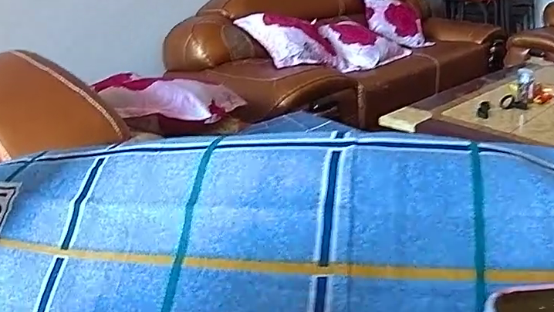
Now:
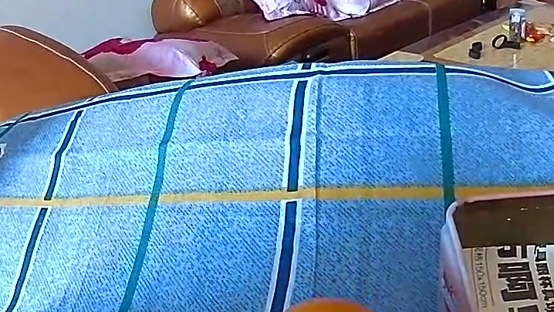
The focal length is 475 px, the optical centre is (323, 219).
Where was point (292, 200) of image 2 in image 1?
[323, 275]
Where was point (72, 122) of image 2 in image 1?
[92, 169]
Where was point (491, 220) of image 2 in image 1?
[526, 309]
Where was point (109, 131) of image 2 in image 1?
[133, 184]
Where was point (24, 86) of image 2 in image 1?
[34, 114]
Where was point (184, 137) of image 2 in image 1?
[212, 200]
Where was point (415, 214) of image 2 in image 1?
[445, 296]
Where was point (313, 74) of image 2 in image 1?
[347, 144]
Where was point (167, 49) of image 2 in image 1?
[177, 89]
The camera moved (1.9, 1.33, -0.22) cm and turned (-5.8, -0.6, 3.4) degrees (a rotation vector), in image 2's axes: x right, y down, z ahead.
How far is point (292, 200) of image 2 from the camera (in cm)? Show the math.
Same point in image 1: (323, 275)
Lens distortion: small
Corrected for the turn = (323, 275) rotated by (5.8, 0.6, -3.4) degrees = (330, 226)
Shift in x = 330 - 292 = 38 px
Pixels from centre = 330 - 323 = 7 px
Depth = (focal length * move right - pixels from centre * move ahead) / shift = (475 * 1.9 - 7 * (-0.22)) / 38 = (902.5 - (-1.54)) / 38 = 904.04 / 38 = 23.8 cm
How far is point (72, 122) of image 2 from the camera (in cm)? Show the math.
Same point in image 1: (92, 169)
Lens distortion: too large to triangulate
Depth ≈ 28.2 cm
